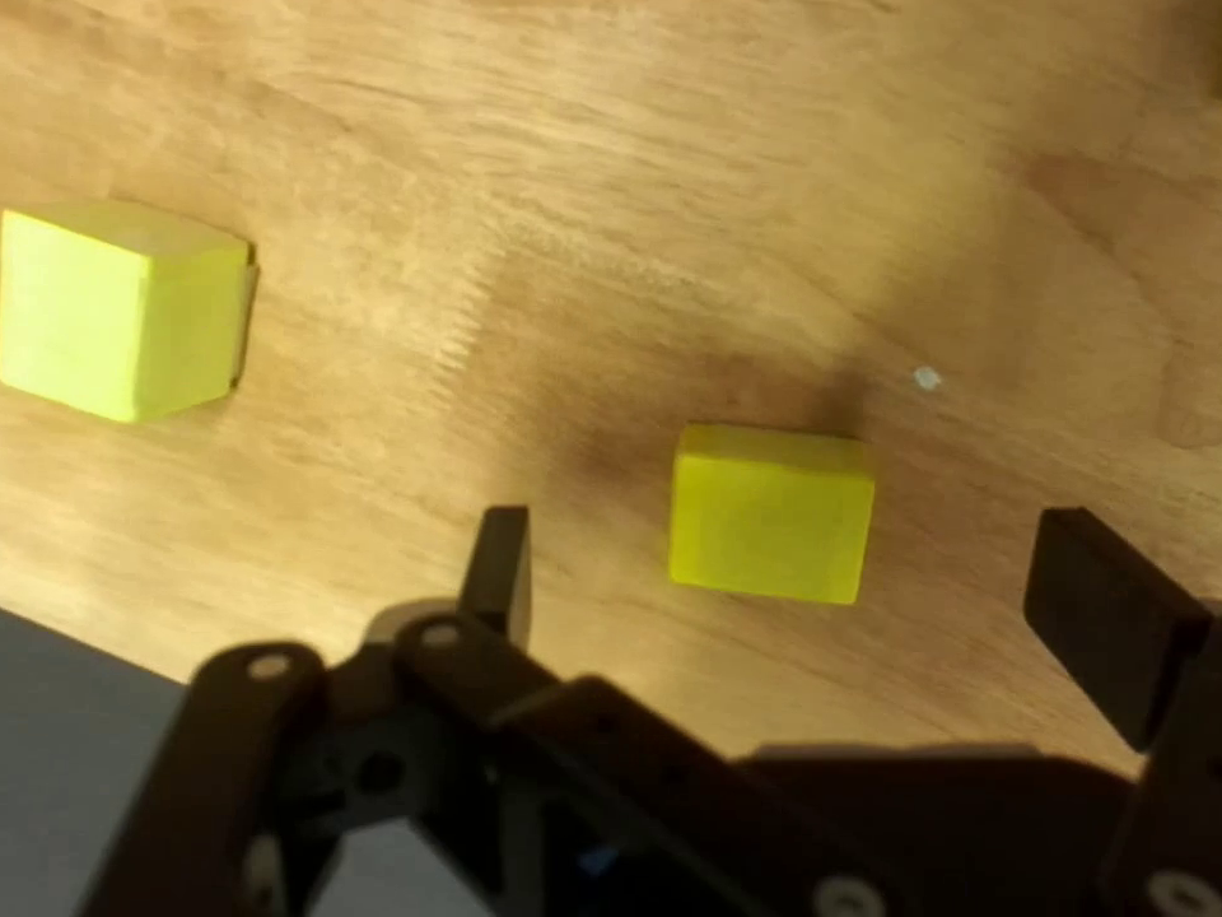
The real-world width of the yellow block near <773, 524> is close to 3.7 cm.
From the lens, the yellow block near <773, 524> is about 17.5 cm away.
